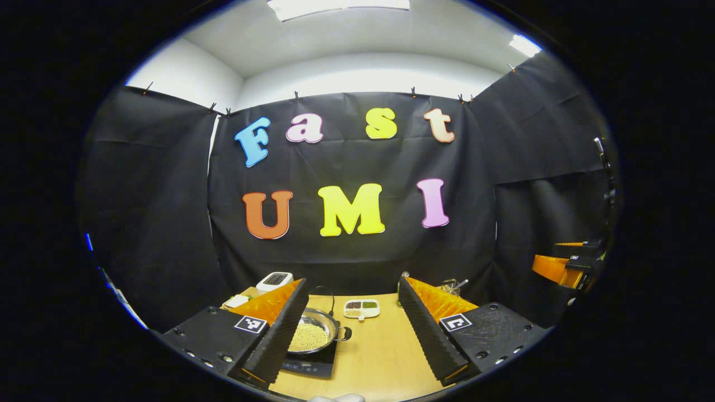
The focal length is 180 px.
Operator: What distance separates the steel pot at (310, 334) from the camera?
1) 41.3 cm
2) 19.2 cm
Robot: 1) 41.3 cm
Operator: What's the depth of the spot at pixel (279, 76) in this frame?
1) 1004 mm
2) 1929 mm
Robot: 1) 1004 mm
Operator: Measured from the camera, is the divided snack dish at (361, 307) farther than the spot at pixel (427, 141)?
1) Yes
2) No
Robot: 2) No
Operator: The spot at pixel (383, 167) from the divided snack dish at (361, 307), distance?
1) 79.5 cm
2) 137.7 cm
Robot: 1) 79.5 cm
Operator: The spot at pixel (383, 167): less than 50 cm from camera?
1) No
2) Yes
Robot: 1) No
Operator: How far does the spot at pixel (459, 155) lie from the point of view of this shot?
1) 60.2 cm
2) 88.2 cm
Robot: 2) 88.2 cm
